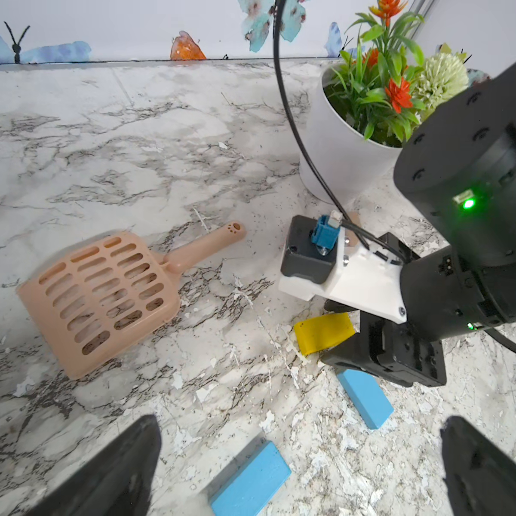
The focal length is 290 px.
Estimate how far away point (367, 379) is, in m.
0.291
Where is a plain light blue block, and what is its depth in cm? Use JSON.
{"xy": [262, 475], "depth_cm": 22.5}
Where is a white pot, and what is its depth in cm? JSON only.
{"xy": [351, 160], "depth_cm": 32.2}
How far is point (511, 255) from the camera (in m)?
0.122
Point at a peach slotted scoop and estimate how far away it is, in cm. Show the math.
Location: (107, 296)
Edge pixels: (114, 233), (168, 321)
Size in pixels = √((168 - 114)² + (321 - 233)²) = 103 px
Real size ≈ 8.6 cm
Depth = focal length × real size / size in pixels = 290 × 8.6 / 103 = 24.2 cm
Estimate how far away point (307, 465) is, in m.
0.252
